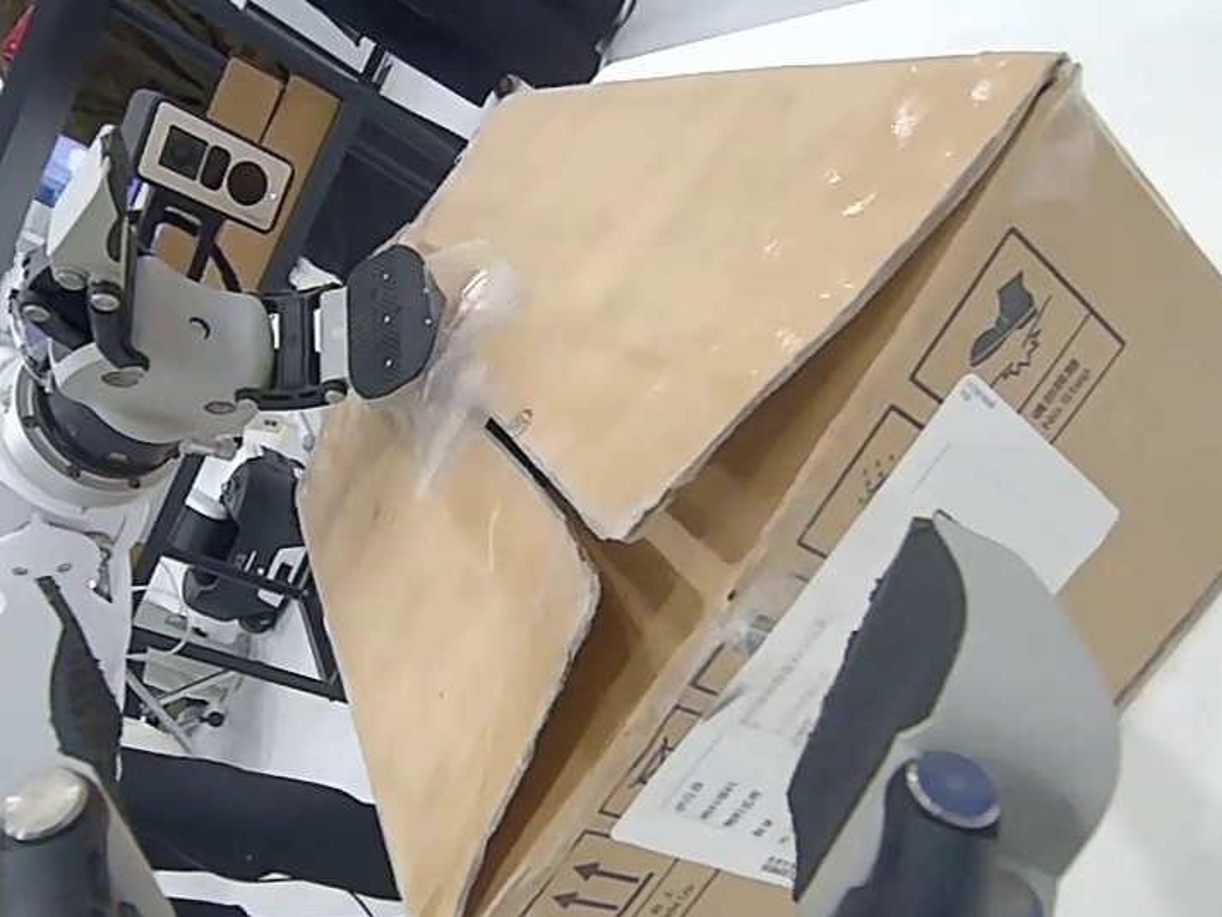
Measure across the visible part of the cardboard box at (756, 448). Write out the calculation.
Real size: about 25.2 cm
Edges: (370, 772), (1118, 146)
Size in the image = sqrt((1118 - 370)^2 + (772 - 146)^2) = 975 px
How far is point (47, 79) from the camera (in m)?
0.874
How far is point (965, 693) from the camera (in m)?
0.078
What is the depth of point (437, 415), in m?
0.295
